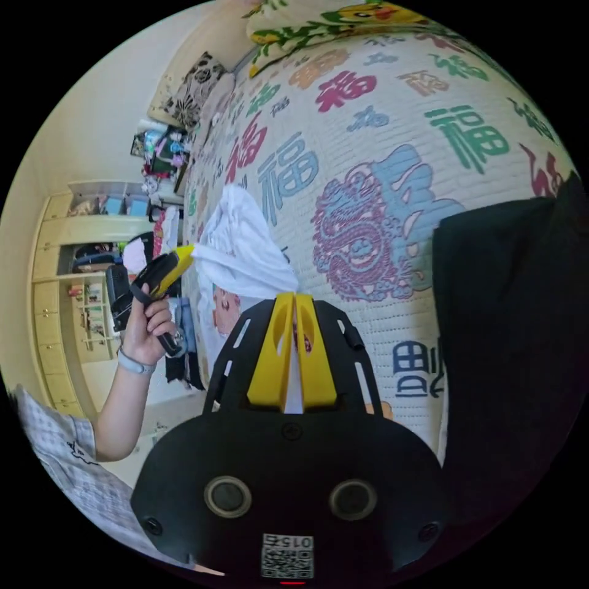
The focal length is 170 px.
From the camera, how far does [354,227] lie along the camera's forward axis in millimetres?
161

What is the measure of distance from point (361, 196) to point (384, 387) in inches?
7.74

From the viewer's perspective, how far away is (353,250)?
0.538ft

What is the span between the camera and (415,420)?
12.4 centimetres

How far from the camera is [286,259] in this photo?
23.4 centimetres

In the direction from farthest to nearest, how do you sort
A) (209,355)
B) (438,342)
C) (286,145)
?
(209,355) > (286,145) > (438,342)

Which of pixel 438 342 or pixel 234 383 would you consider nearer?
pixel 234 383

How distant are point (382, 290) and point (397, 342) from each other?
0.166 ft

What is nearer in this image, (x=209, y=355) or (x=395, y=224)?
(x=395, y=224)

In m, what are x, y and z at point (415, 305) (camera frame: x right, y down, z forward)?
(0.104, 0.005, 0.129)

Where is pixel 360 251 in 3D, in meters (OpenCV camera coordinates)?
(0.063, -0.047, 0.159)

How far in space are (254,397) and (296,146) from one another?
30.9cm

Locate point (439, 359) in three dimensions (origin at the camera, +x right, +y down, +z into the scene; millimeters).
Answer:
(126, 53, 114)

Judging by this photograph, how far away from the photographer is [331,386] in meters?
0.06

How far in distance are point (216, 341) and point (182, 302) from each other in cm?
35.9

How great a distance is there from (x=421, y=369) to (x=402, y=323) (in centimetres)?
4.8

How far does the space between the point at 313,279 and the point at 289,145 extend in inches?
8.95

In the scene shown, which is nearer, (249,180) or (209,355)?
(249,180)

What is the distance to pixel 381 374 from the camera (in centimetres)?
15.1

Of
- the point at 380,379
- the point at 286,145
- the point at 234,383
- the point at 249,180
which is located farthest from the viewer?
the point at 249,180

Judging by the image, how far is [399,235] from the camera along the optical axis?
0.434 ft

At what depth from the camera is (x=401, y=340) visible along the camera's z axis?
0.14 m

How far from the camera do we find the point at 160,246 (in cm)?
119.7
